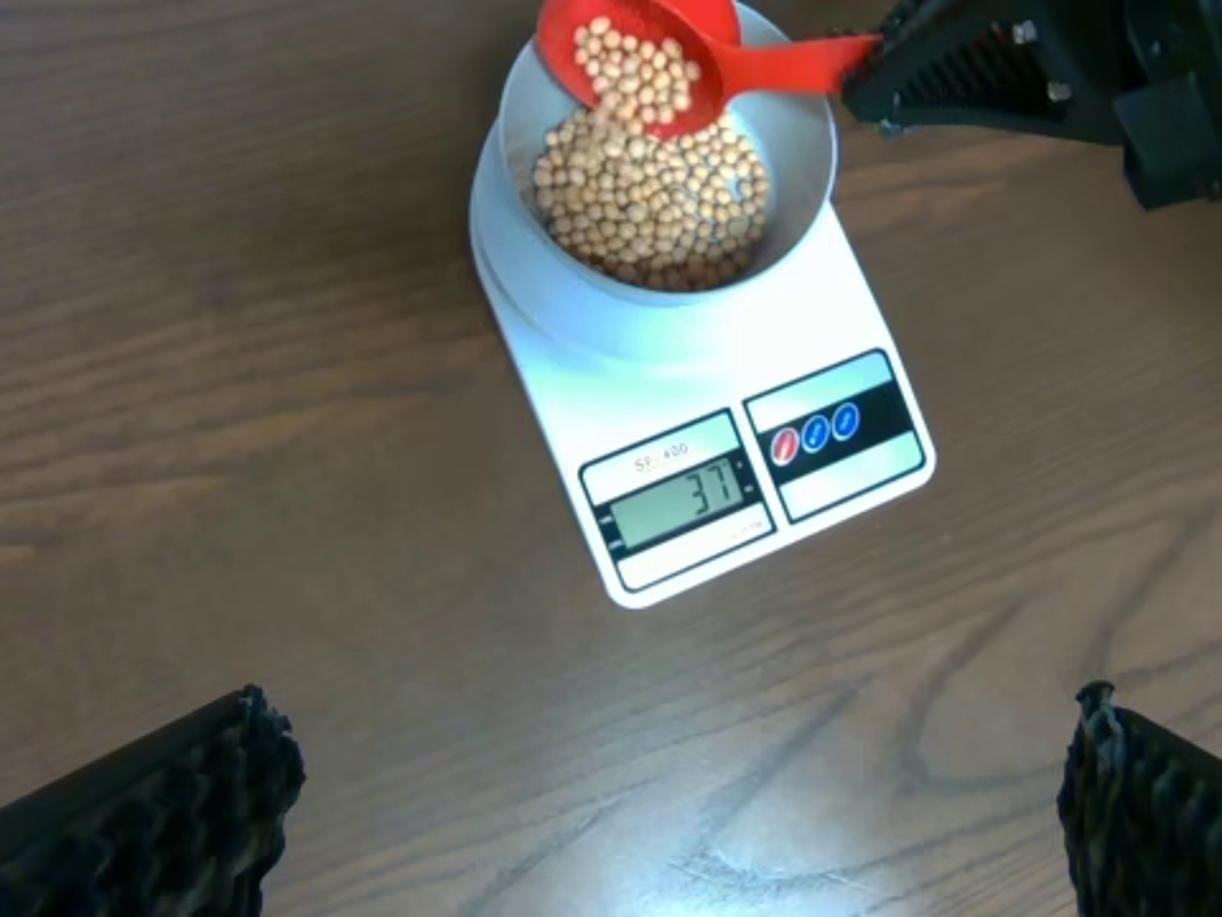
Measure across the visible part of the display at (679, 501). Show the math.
Actual size ≈ 5.1 cm
Edge pixels: (620, 527), (735, 478)
Apparent size = √((735 - 620)² + (527 - 478)²) = 125 px
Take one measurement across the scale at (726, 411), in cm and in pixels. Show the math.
Actual size ≈ 15.1 cm
Edge pixels: (525, 384), (851, 254)
Apparent size = √((851 - 525)² + (384 - 254)²) = 351 px
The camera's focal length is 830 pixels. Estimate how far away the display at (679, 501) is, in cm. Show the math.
Distance = focal length · actual size / apparent size = 830 · 5.1 / 125 = 33.9 cm
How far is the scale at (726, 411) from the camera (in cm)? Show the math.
Distance = focal length · actual size / apparent size = 830 · 15.1 / 351 = 35.7 cm
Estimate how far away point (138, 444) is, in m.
0.33
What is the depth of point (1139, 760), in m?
0.09
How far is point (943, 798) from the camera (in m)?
0.35
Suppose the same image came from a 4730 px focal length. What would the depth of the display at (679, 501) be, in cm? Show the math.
Distance = focal length · actual size / apparent size = 4730 · 5.1 / 125 = 193.0 cm
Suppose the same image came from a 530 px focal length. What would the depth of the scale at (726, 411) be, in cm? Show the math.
Distance = focal length · actual size / apparent size = 530 · 15.1 / 351 = 22.8 cm
